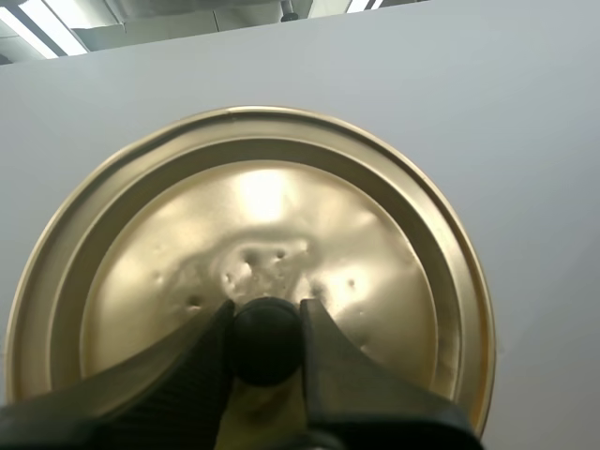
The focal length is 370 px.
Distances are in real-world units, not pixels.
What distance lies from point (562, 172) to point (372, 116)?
0.984 ft

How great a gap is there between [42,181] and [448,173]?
1.389ft

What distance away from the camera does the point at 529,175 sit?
46.8 centimetres

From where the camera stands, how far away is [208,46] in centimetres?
32.6

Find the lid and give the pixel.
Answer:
(263,216)

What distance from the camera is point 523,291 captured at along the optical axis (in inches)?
18.51

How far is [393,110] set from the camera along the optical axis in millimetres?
363

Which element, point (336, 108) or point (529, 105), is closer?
point (336, 108)

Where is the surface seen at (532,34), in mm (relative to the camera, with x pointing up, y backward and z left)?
(223, -422, -264)

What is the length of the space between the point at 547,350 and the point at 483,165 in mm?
261

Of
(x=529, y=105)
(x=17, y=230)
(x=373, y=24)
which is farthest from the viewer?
(x=529, y=105)

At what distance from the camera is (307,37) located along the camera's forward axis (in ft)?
1.123

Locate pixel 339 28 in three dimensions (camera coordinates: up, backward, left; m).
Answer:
(0.188, -0.348, -0.032)

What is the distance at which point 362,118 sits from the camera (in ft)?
1.172

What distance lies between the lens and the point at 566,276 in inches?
18.87

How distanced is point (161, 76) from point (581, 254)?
549 mm

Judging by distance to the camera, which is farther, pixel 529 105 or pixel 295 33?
pixel 529 105

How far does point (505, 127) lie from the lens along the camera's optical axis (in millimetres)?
457
